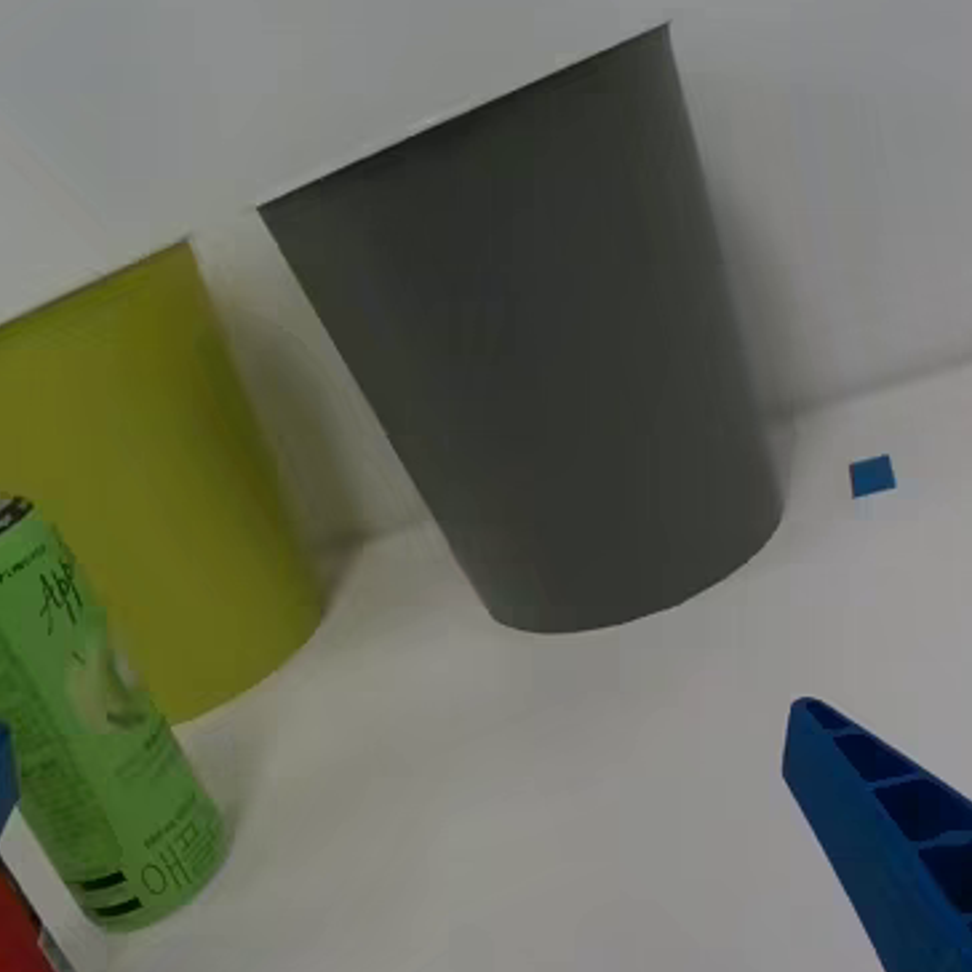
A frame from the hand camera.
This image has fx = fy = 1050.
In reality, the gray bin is 16 cm wide.
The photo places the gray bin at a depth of 41 cm.
